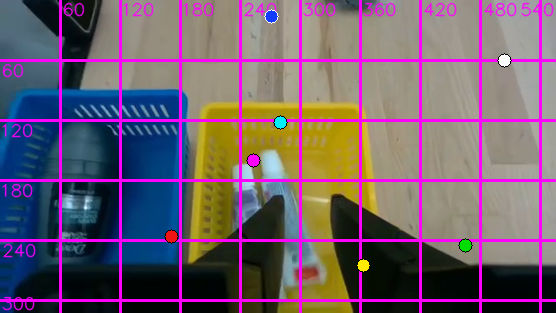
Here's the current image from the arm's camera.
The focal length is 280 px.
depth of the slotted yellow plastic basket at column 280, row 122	204 millimeters
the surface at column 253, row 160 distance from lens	234 millimeters
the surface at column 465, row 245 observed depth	225 millimeters
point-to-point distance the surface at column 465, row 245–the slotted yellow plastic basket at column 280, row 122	179 millimeters
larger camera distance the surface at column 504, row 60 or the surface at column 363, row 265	the surface at column 504, row 60
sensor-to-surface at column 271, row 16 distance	287 millimeters
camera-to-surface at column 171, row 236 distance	162 millimeters
